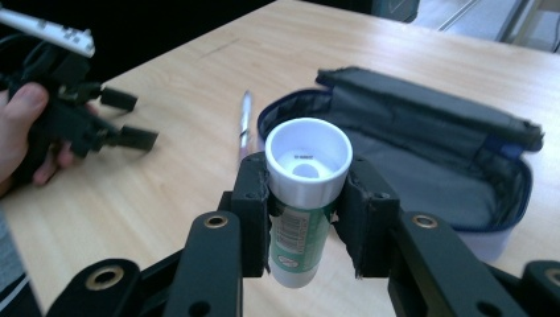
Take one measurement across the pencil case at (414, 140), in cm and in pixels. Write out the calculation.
Actual size ≈ 20.6 cm
Endpoints: (317, 88), (527, 202)
Size in the image = √((527 - 317)² + (202 - 88)²) = 239 px
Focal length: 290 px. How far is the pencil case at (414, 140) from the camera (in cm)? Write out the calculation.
Depth = focal length · actual size / size in the image = 290 · 20.6 / 239 = 25.0 cm
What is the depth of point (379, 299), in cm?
19.8
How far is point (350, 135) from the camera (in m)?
0.30
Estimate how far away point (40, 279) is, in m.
0.23
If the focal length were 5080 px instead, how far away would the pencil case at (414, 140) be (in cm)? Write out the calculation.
Depth = focal length · actual size / size in the image = 5080 · 20.6 / 239 = 437.9 cm
